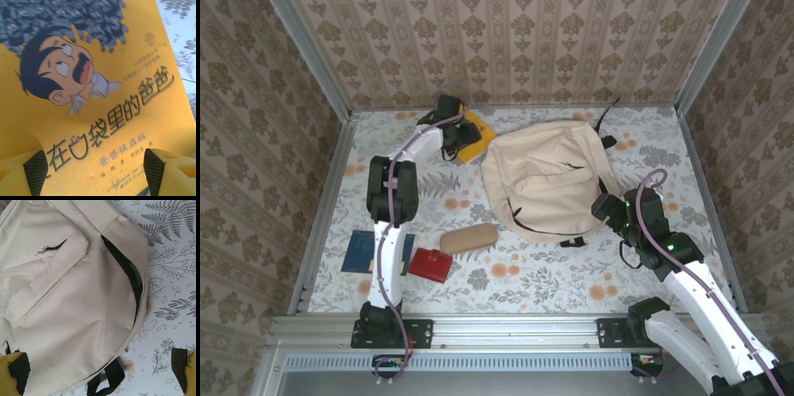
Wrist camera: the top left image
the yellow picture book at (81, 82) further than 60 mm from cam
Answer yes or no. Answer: Yes.
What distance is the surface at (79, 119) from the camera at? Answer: About 102 mm.
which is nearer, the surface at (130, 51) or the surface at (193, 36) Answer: The surface at (130, 51).
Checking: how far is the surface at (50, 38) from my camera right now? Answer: About 90 mm.
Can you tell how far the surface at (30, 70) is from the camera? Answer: About 87 mm.
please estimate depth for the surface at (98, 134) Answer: About 108 mm.
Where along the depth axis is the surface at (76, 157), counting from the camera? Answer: About 103 mm.
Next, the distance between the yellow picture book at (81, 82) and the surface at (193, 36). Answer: About 137 mm.
